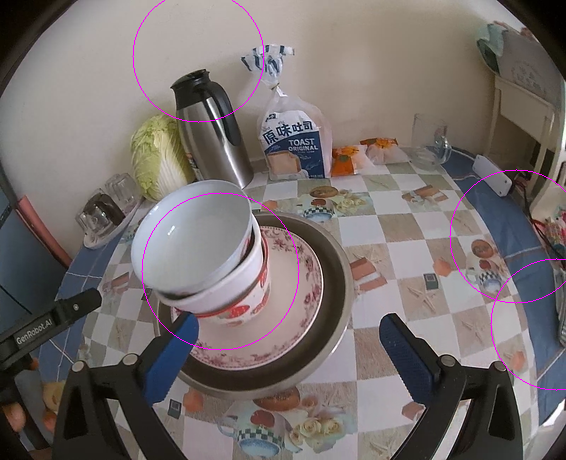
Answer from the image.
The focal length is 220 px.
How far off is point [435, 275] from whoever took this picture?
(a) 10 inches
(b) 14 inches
(a)

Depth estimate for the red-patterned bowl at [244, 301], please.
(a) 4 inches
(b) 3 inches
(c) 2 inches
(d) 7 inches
(d)

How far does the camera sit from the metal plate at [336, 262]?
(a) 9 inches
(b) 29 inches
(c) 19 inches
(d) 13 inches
(a)

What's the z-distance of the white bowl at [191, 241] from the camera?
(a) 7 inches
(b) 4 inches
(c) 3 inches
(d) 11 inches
(a)

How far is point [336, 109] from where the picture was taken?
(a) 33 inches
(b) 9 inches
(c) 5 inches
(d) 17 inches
(d)

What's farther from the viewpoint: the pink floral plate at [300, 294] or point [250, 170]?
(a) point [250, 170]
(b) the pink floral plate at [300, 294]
(a)

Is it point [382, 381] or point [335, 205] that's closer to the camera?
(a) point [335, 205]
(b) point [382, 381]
(b)

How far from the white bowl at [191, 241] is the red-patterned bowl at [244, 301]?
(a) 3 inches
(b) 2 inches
(a)

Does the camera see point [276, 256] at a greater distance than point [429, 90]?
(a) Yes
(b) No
(b)

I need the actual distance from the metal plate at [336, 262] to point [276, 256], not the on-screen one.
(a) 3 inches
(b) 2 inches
(a)

